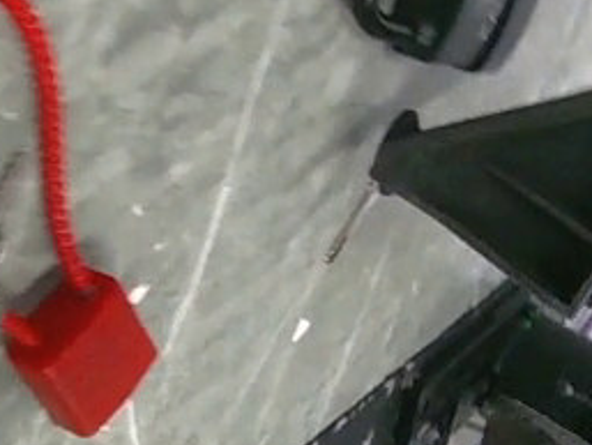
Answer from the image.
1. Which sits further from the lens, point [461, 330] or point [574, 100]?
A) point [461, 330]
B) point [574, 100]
A
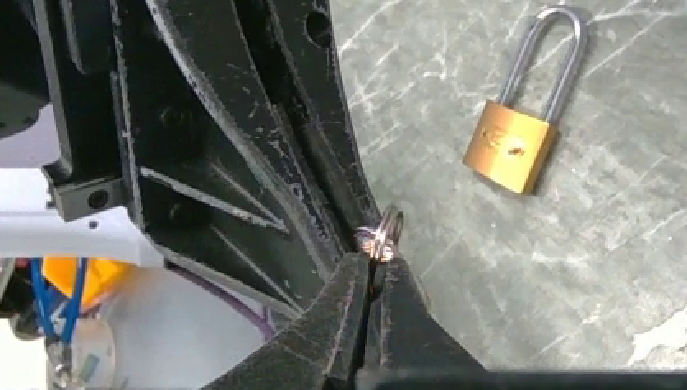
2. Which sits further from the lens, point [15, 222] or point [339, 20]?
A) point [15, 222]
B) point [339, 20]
B
